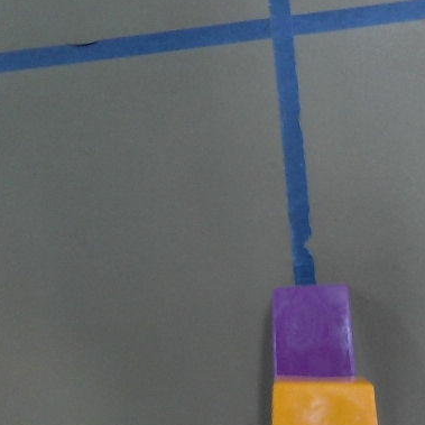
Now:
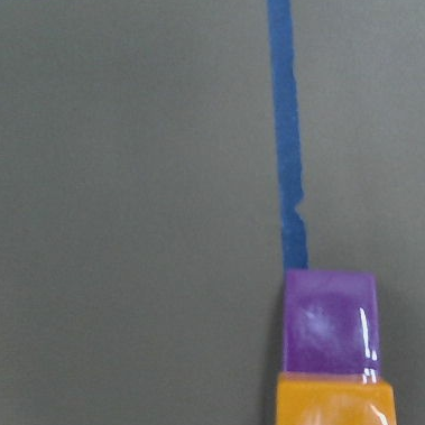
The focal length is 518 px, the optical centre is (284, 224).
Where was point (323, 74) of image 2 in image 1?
[326, 124]
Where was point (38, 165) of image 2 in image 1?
[83, 213]
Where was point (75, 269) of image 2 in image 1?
[118, 303]
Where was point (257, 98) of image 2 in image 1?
[268, 148]
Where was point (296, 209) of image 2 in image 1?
[305, 245]
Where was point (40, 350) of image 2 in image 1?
[92, 372]
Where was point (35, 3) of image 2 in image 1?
[74, 71]
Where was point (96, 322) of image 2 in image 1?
[138, 347]
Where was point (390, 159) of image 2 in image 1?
[388, 199]
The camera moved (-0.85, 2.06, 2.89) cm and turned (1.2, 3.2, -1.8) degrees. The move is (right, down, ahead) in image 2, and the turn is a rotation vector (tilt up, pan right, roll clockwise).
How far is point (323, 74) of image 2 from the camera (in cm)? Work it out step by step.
Same point in image 1: (326, 124)
Lens distortion: small
Corrected for the turn = (326, 124) rotated by (-1.2, -3.2, 1.8) degrees = (300, 136)
Parallax in y = 136 - 74 = 62 px
Pixels from centre = 136 - 224 = -88 px
Depth = (focal length × move down - pixels from centre × move ahead) / parallax = (518 × 2.06 - (-88) × 2.89) / 62 = (1067.08 - (-254.32)) / 62 = 1321.4 / 62 = 21.3 cm
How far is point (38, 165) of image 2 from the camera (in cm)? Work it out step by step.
Same point in image 1: (83, 213)
Lens distortion: small
Corrected for the turn = (83, 213) rotated by (-1.2, -3.2, 1.8) degrees = (49, 217)
Parallax in y = 217 - 165 = 52 px
Pixels from centre = 217 - 224 = -7 px
Depth = (focal length × move down - pixels from centre × move ahead) / parallax = (518 × 2.06 - (-7) × 2.89) / 52 = (1067.08 - (-20.23)) / 52 = 1087.31 / 52 = 20.9 cm
